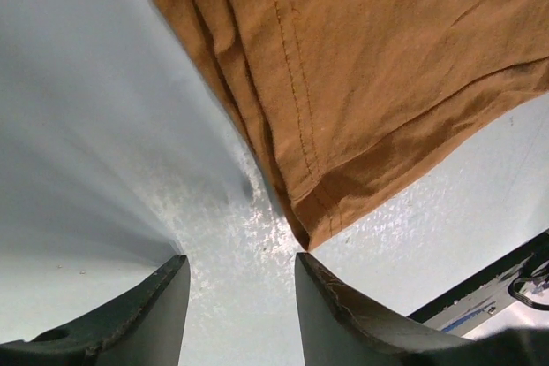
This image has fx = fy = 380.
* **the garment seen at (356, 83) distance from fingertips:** 7.7 cm.
